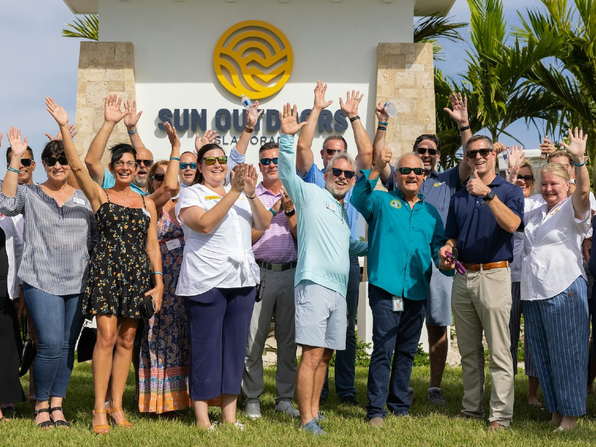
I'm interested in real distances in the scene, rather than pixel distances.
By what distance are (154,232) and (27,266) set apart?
91 centimetres

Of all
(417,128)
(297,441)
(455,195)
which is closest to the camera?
(297,441)

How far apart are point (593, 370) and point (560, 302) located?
1.76m

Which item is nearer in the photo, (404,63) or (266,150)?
(266,150)

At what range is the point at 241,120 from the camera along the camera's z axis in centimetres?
1145

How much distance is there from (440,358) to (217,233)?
2542mm

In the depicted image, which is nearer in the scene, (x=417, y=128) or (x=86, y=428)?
(x=86, y=428)

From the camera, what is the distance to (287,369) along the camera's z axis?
5.96 meters

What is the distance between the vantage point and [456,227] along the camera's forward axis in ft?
18.3

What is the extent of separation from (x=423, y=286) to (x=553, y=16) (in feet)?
25.8

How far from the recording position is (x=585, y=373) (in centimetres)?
522

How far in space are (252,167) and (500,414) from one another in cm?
253

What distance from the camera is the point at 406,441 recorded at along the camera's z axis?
190 inches

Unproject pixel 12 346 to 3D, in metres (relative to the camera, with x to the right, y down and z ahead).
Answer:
(-2.16, 0.93, 5.58)

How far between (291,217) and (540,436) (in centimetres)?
240

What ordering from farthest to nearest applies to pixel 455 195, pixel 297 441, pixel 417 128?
1. pixel 417 128
2. pixel 455 195
3. pixel 297 441

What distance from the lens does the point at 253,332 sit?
594 cm

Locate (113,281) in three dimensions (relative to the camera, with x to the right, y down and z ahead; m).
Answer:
(-1.31, 0.41, 5.23)

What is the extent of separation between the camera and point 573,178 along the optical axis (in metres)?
6.70

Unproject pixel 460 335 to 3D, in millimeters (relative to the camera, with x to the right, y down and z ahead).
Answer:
(1241, 858, 5553)

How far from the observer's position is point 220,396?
5457 mm

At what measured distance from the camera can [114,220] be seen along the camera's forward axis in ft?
17.3
